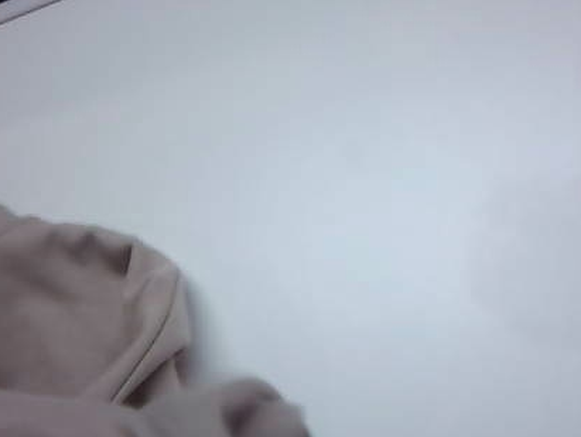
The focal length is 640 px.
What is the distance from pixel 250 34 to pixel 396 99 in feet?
0.256

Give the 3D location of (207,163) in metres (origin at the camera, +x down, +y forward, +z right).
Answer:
(-0.022, 0.259, -0.034)

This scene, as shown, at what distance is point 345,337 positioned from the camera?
0.674ft

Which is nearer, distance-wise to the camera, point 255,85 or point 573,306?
point 573,306

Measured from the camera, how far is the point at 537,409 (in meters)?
0.174

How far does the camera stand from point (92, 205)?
0.279 metres

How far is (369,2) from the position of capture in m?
0.252

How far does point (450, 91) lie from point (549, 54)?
1.27 inches

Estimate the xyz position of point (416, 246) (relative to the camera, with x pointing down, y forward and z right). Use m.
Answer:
(0.009, 0.207, 0.041)

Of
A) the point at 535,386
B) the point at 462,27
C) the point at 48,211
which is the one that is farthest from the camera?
the point at 48,211

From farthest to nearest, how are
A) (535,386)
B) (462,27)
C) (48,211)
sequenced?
(48,211) > (462,27) > (535,386)

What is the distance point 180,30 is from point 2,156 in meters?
0.109

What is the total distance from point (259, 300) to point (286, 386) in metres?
0.033

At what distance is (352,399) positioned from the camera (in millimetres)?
197

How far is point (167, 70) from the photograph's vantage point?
0.948 feet

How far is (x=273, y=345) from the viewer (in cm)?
21.5

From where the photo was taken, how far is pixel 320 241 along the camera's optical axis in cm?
22.3

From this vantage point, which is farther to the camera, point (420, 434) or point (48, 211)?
point (48, 211)

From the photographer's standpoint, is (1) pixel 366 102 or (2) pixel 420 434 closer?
(2) pixel 420 434

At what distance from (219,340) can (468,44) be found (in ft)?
0.441

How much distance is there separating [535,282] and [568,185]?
0.031m

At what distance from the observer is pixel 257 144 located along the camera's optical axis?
0.824ft

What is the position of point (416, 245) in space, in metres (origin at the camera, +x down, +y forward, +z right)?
(0.009, 0.207, 0.041)
